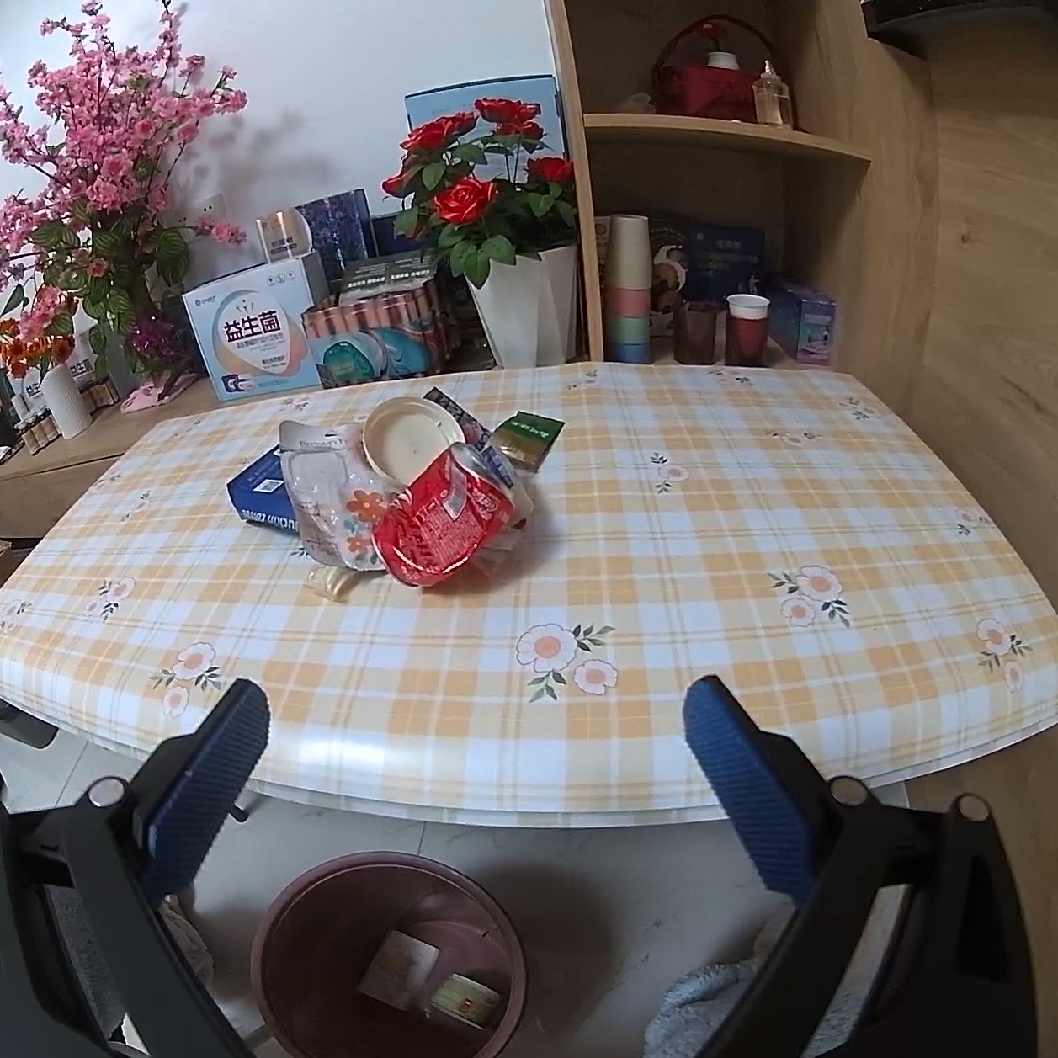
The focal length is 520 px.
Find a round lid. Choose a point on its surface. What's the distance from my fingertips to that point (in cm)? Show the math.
Where the fingertips would meet: pixel (482, 683), depth ≈ 12.9 cm
Round lid: pixel (413, 438), depth ≈ 45.7 cm
Forward = object depth − fingertip depth = 45.7 − 12.9 = 32.8 cm
Right of the fingertips ≈ -5.9 cm
Down from the fingertips ≈ -12.7 cm
Straight-line distance = √(forward² + right² + down²) = √(32.8² + (-5.9)² + (-12.7)²) = 35.7 cm
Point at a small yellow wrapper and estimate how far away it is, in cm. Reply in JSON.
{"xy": [333, 582], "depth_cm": 39.5}
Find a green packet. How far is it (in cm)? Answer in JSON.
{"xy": [525, 434], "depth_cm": 52.4}
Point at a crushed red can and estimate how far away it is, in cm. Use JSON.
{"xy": [441, 527], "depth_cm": 36.8}
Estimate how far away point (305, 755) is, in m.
0.292
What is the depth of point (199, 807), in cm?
7.3
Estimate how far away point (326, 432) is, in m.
0.470
